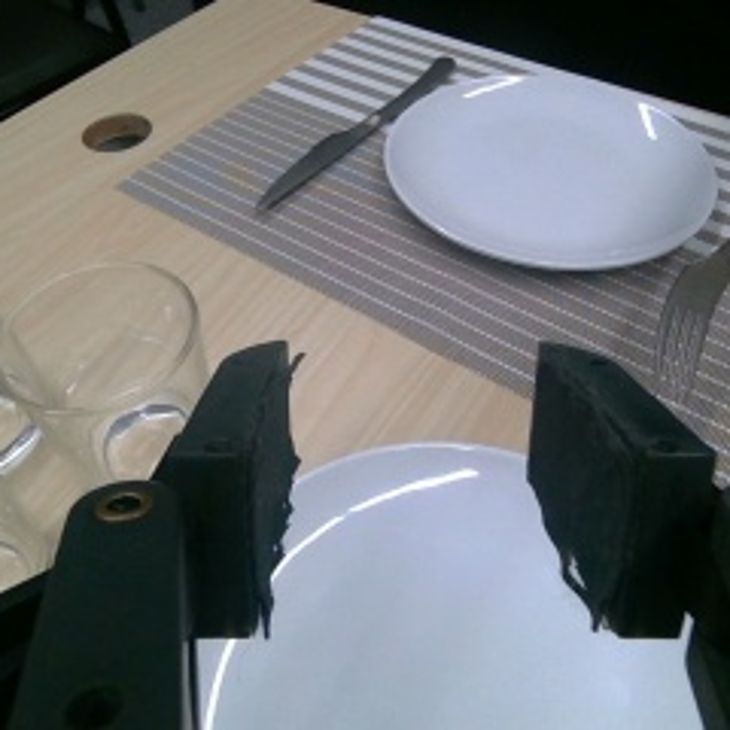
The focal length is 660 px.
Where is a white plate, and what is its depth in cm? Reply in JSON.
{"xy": [545, 168], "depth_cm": 42.5}
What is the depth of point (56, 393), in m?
0.290
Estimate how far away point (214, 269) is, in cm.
38.1
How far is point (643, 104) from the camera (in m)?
0.448
